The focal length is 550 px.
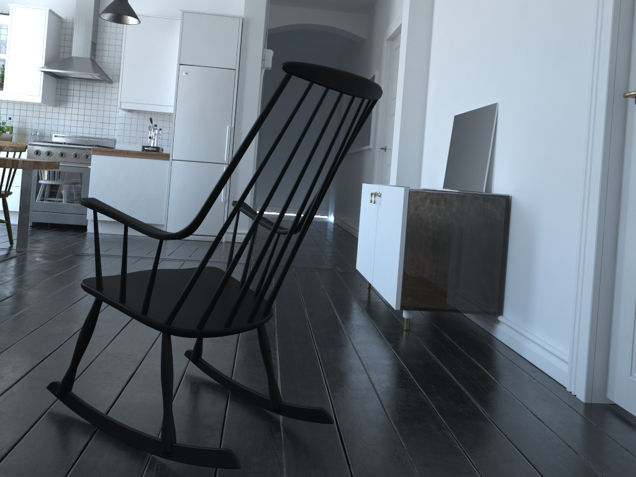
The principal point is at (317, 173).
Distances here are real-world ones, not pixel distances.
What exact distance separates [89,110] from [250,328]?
219 inches

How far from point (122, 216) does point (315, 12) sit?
21.9ft

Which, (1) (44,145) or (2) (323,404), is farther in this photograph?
(1) (44,145)

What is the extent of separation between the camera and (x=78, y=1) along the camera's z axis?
6193mm

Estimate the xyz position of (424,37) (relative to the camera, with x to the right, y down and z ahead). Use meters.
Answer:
(0.87, -1.11, 4.47)

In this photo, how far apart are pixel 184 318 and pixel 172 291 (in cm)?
20

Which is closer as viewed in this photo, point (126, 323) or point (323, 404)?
point (323, 404)

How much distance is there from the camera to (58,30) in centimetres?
629

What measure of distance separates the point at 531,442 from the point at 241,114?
4.62 m

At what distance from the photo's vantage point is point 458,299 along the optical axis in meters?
8.06

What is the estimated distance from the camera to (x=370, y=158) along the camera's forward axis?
6709mm

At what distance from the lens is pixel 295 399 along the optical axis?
1.83 meters

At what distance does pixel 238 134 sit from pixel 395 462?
15.1 feet

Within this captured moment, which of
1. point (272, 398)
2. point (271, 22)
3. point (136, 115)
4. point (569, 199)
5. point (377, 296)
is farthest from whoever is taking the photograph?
point (271, 22)

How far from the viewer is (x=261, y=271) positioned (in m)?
4.19

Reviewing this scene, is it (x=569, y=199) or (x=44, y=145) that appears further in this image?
(x=44, y=145)

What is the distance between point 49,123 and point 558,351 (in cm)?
596

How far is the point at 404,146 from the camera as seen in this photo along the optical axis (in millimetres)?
4451

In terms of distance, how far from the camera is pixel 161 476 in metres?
1.32

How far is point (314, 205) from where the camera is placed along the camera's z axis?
1.50m

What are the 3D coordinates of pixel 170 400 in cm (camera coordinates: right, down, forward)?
(-38, 59, 141)

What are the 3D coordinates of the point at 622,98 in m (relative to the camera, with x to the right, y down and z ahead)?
(1.12, -0.28, 2.02)

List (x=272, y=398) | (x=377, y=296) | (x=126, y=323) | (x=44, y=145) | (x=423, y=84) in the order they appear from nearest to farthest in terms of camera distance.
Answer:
(x=272, y=398), (x=126, y=323), (x=377, y=296), (x=423, y=84), (x=44, y=145)
